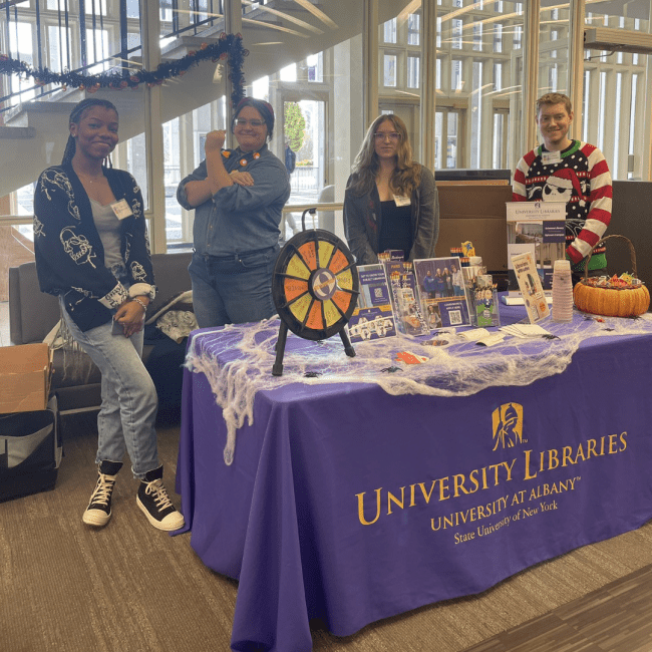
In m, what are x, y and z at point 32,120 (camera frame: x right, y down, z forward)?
(-1.84, -1.29, 4.36)

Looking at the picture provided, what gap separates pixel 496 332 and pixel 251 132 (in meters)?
1.22

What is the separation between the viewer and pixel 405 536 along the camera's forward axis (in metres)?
1.94

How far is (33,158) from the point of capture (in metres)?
4.42

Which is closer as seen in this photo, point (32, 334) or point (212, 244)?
point (212, 244)

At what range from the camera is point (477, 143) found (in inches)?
244

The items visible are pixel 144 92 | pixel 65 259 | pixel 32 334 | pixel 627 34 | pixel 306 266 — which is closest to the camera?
pixel 306 266

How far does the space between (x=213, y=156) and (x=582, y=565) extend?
1957mm

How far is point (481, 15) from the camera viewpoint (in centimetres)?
605

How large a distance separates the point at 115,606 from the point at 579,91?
6137 millimetres

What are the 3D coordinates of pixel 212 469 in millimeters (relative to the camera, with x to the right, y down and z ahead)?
(-362, 457, 2207)

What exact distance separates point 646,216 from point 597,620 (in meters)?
3.19

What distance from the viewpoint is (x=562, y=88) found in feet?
21.5

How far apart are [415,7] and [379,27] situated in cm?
41

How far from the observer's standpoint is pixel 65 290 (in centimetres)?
247

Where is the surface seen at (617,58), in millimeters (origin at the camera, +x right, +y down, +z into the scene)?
(2957, -2713, 7051)

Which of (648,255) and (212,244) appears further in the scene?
(648,255)

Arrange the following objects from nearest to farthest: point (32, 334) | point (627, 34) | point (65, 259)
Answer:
point (65, 259), point (32, 334), point (627, 34)

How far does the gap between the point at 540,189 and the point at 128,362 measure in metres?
1.92

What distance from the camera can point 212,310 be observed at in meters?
2.82

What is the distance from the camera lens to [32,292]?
152 inches

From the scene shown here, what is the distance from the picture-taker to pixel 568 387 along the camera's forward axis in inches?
86.6

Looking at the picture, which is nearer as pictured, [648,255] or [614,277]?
[614,277]
